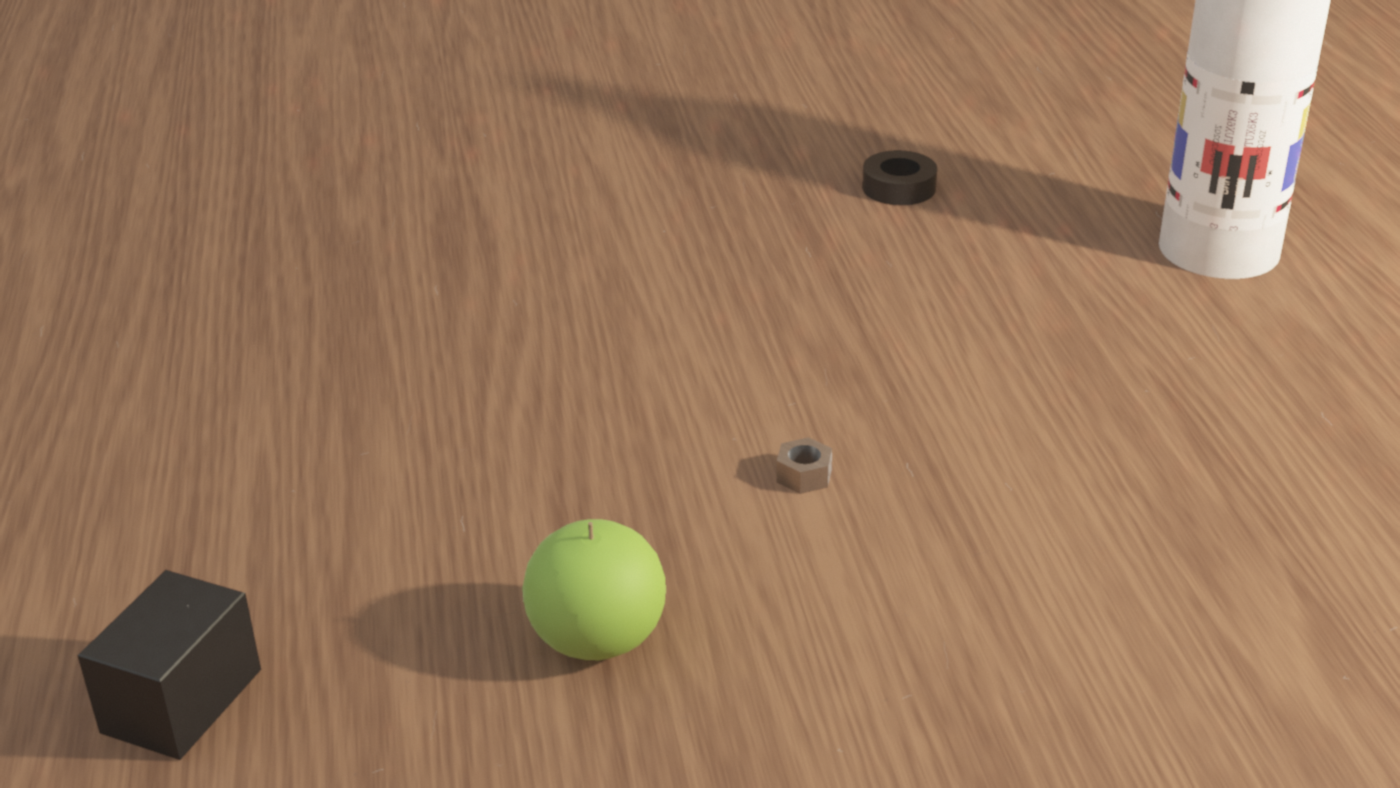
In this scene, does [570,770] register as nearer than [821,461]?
Yes

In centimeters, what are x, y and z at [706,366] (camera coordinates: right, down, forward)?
(0.4, -1.9, 121.4)

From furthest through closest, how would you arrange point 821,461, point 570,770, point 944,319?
point 944,319, point 821,461, point 570,770

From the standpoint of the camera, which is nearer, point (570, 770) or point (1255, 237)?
point (570, 770)

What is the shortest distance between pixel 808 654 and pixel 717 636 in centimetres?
5.2

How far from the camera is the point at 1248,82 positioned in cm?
121.5

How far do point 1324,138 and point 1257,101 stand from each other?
29.9 centimetres

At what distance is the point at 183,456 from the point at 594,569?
345mm

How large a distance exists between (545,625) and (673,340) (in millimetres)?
344

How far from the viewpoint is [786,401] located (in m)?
1.178

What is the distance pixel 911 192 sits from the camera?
4.573 ft

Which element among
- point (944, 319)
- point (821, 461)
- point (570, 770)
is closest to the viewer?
point (570, 770)

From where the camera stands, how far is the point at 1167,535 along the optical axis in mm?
1057

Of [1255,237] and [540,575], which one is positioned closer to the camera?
[540,575]

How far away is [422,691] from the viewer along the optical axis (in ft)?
3.137

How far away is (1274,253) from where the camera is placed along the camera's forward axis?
130.4cm

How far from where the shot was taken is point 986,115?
153.2 cm

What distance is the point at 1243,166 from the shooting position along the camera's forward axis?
1.250 meters

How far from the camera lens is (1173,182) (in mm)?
1298

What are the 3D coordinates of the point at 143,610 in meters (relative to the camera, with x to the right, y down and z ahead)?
(-0.290, 0.113, 0.928)

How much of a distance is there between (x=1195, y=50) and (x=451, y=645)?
66.3 centimetres

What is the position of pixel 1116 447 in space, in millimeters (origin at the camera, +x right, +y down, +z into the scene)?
(265, 34, 1130)

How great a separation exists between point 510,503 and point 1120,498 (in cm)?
37.3
